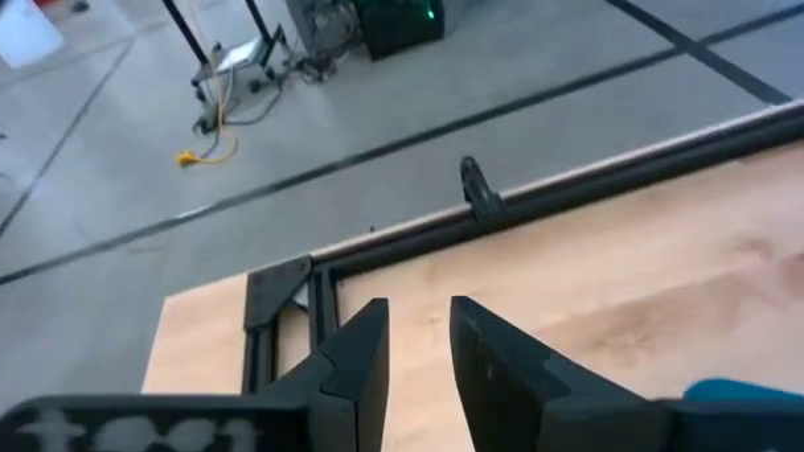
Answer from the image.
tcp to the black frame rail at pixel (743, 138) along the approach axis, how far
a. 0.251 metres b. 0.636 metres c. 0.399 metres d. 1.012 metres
a

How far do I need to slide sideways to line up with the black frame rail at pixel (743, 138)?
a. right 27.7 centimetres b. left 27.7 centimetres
a

